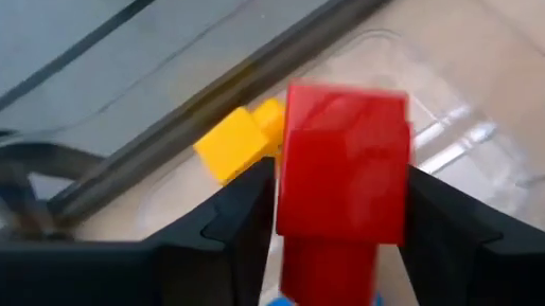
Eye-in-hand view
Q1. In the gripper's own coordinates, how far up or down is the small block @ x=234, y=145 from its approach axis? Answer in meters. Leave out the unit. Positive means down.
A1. 0.027

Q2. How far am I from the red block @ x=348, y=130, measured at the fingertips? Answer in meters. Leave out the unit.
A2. 0.031

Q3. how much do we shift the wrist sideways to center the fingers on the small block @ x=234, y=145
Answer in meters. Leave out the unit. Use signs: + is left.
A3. 0.047

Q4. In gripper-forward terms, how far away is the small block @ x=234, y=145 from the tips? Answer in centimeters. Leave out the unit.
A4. 8.5

